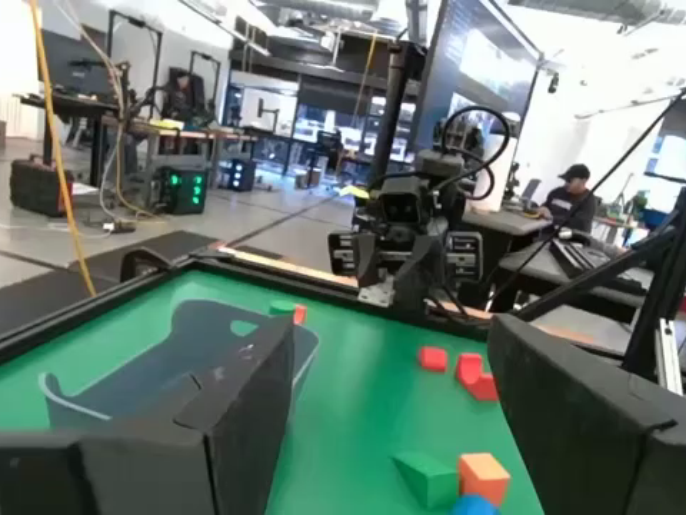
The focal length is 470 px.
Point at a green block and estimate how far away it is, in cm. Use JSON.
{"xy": [432, 478], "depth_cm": 36.6}
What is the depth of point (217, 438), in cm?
6.2
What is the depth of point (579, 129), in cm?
458.2
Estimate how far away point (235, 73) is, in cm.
538.7
